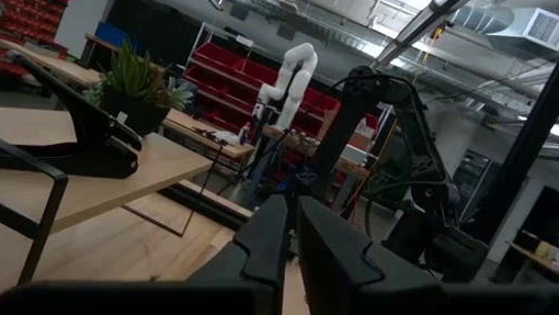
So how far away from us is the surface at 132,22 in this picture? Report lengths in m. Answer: 4.36 meters
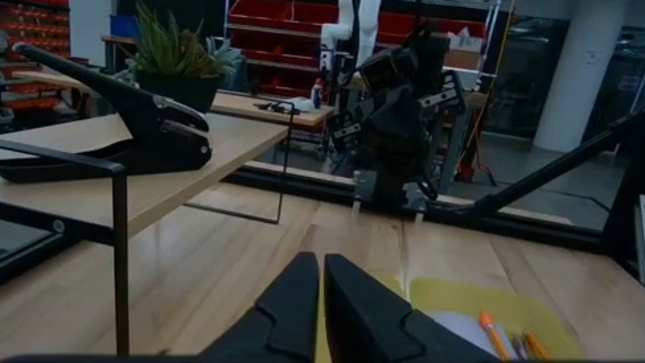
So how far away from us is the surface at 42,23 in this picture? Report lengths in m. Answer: 3.62 meters
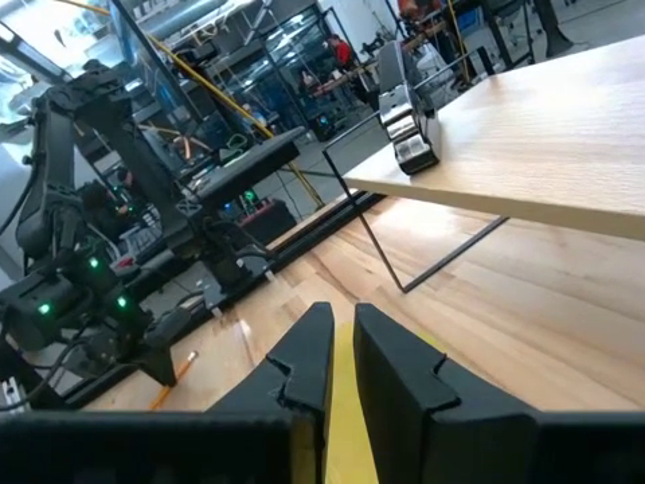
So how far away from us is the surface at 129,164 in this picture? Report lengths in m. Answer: 0.64 meters
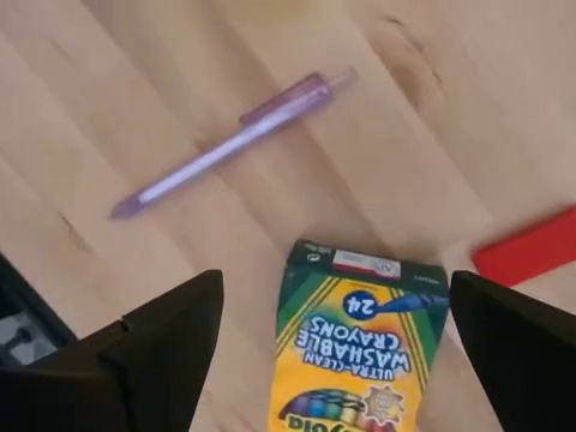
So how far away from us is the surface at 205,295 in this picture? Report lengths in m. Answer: 0.09 meters
